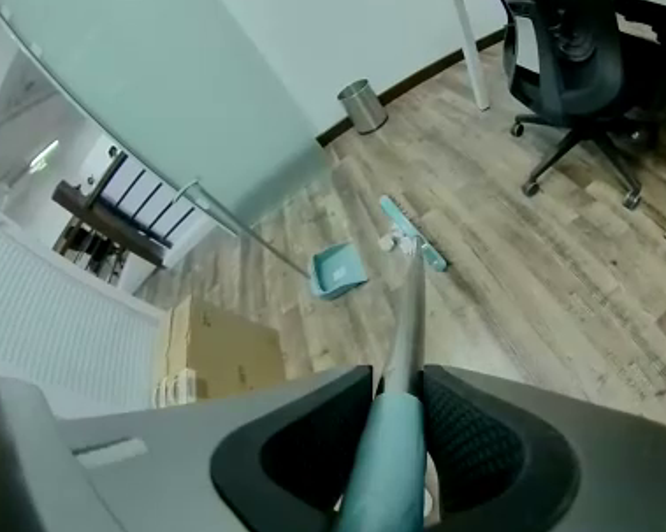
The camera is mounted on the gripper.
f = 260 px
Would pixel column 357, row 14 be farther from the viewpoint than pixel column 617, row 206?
Yes
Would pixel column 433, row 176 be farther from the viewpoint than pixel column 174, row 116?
No
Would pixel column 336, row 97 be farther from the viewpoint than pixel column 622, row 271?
Yes
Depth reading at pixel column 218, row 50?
1098 mm
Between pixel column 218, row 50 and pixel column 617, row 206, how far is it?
1909 mm
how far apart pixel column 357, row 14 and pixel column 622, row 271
1917 mm
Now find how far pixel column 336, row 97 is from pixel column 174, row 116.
1022 mm
